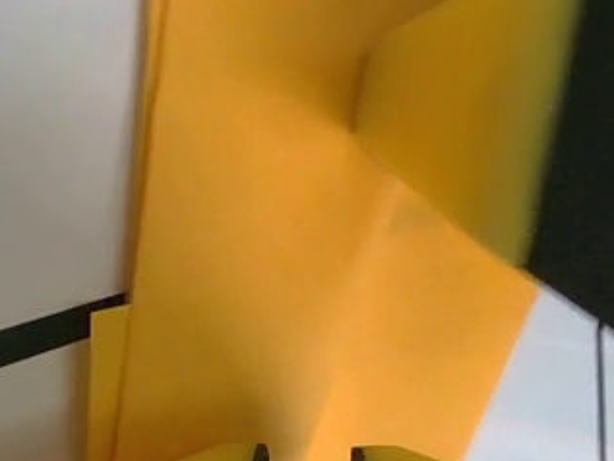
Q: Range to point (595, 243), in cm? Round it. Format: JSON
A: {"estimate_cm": 8}
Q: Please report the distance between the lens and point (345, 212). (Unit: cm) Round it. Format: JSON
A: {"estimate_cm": 12}
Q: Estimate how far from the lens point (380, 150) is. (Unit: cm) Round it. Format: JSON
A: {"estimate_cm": 11}
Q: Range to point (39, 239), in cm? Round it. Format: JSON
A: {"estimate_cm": 8}
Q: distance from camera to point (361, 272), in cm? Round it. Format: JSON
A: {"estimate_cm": 12}
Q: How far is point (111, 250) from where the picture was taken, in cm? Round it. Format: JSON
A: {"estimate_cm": 9}
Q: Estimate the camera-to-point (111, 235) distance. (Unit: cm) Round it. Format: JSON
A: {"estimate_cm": 9}
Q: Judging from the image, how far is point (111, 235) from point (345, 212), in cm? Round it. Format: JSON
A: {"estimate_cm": 4}
